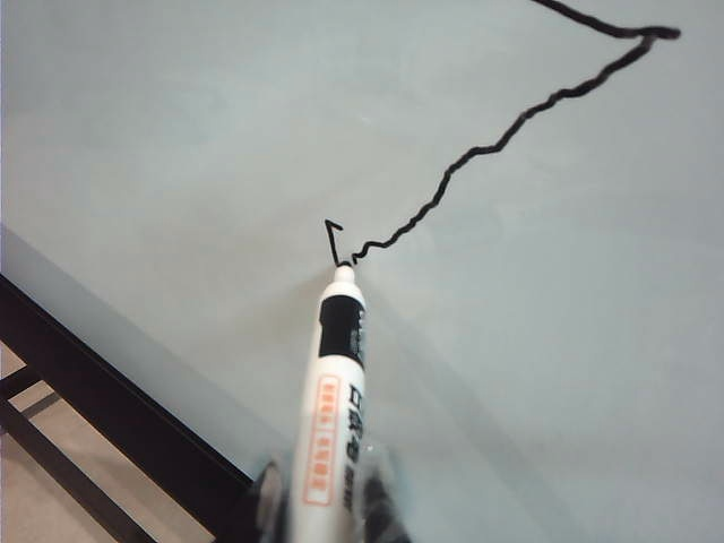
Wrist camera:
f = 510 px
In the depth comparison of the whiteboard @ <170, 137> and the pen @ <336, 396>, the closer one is the pen.
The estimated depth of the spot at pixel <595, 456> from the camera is 6in.
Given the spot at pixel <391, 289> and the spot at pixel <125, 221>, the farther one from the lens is the spot at pixel <125, 221>.
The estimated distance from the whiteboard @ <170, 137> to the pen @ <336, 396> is 6in.
